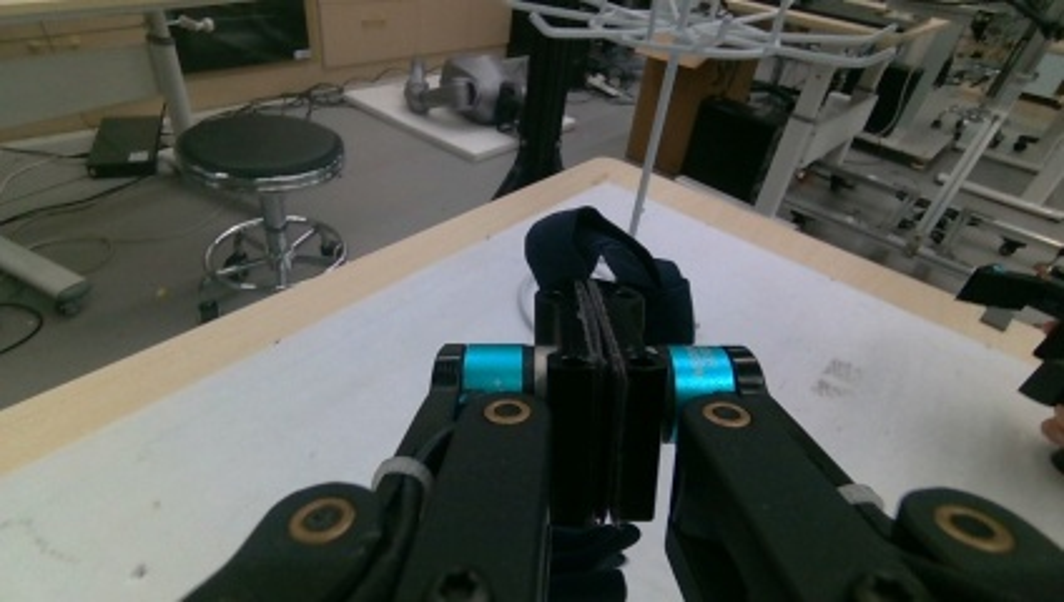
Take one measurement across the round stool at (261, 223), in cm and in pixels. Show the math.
Physical size ~ 40.2 cm
Edge pixels: (258, 116), (263, 289)
Apparent size = sqrt((263 - 258)**2 + (289 - 116)**2) = 173 px
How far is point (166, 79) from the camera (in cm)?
154.1
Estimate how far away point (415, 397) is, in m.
0.331
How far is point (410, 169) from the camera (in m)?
2.060
